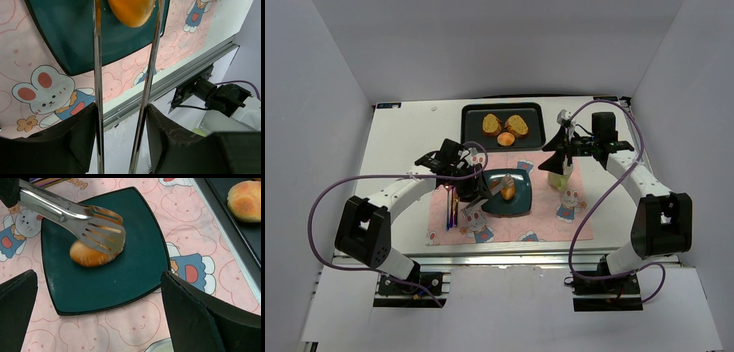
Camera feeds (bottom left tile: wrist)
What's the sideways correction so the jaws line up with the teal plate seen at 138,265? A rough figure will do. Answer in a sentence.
For the fingers to line up with the teal plate seen at 138,265, the hand should shift 2 inches right.

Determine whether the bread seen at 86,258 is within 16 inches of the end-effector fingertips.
Yes.

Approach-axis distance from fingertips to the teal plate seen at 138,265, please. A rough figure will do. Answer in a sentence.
The axial distance from the jaws to the teal plate seen at 138,265 is 4 inches.

